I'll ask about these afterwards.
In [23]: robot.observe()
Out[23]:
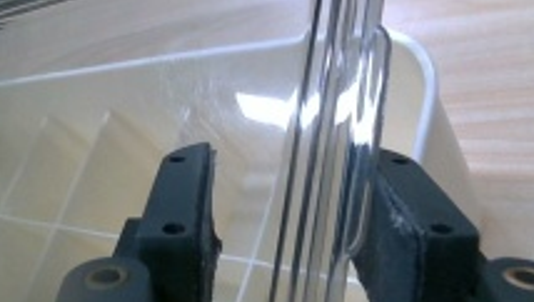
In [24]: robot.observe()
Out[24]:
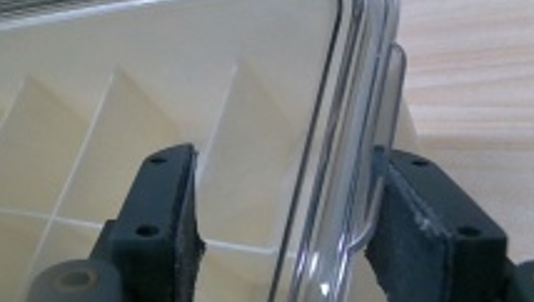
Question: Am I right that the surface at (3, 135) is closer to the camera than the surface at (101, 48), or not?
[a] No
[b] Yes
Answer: a

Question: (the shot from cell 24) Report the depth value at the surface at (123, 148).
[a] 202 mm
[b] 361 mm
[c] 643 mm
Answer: a

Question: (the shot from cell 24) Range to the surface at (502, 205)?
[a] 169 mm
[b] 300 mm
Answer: a

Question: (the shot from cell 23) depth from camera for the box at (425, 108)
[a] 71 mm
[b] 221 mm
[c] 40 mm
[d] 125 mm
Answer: d

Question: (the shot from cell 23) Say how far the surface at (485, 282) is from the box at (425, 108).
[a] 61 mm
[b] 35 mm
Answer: a

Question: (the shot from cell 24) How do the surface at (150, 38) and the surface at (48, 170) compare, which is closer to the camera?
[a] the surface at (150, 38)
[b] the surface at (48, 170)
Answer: a

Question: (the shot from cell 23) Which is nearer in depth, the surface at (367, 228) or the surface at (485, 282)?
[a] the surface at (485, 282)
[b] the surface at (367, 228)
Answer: a

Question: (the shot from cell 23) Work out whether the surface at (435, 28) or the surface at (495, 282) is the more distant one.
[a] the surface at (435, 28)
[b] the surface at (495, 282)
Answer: a

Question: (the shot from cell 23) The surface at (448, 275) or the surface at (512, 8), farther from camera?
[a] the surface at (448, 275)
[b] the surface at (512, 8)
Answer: b

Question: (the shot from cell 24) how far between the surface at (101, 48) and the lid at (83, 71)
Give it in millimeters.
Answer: 19 mm

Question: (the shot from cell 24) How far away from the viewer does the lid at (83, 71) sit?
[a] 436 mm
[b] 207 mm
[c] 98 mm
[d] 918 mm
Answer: b

